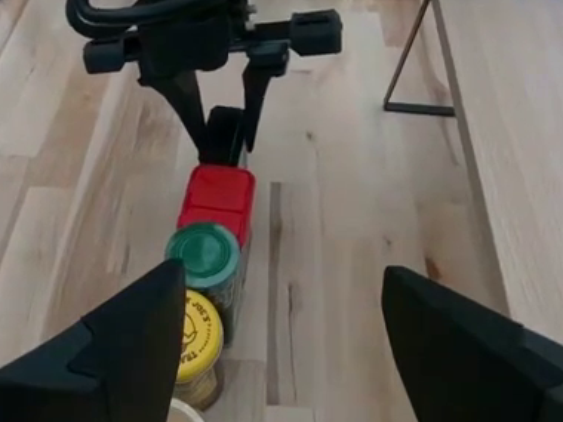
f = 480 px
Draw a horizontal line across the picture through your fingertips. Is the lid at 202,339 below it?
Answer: yes
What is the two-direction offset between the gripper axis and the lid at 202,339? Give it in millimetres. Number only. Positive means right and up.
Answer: [-32, -102]
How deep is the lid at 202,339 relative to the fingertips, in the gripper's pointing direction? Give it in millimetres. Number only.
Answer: 116
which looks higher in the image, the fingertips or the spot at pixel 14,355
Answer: the fingertips
